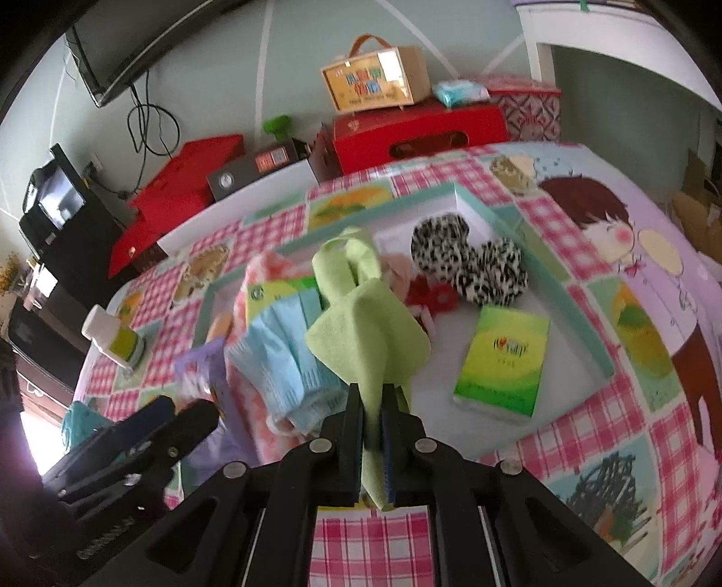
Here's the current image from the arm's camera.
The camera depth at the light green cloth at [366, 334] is 11.0 centimetres.
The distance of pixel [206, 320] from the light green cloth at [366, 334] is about 22.1 centimetres.
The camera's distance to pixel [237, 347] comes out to 17.2 centimetres.
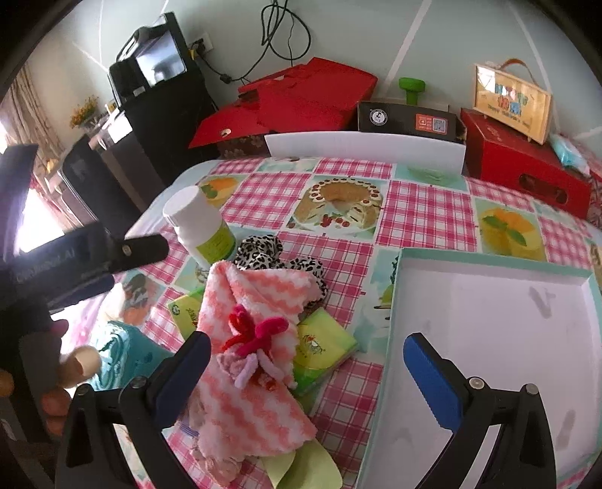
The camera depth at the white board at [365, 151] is 37.9 centimetres.
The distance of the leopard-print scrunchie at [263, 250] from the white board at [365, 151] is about 29.7 centimetres.
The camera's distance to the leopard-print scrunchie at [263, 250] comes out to 21.5 centimetres.
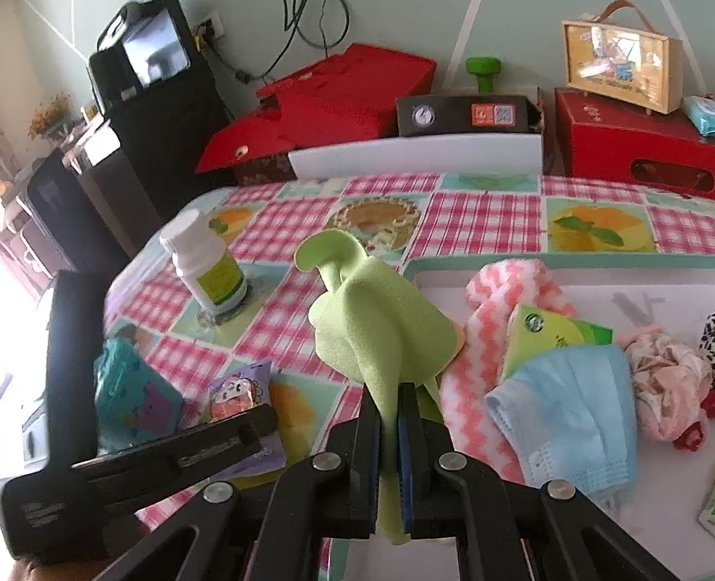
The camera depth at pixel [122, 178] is 83.4 centimetres.
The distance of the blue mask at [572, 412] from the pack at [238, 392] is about 20.6 centimetres.
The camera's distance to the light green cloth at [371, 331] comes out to 11.7 centimetres.
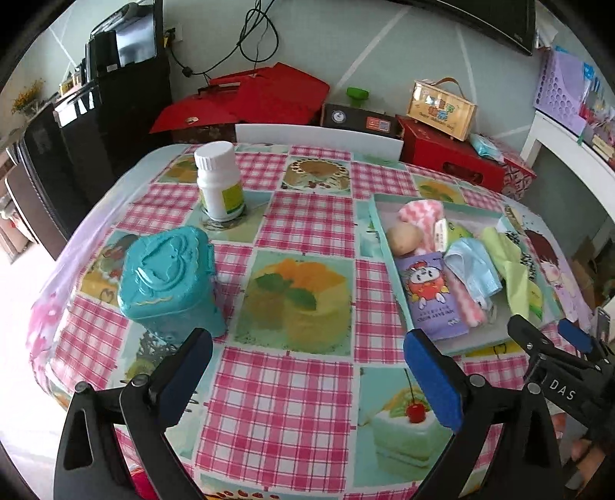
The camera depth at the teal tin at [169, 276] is 14.8 centimetres.
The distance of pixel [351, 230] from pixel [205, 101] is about 61.5 centimetres.
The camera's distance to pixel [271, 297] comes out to 24.4 centimetres.
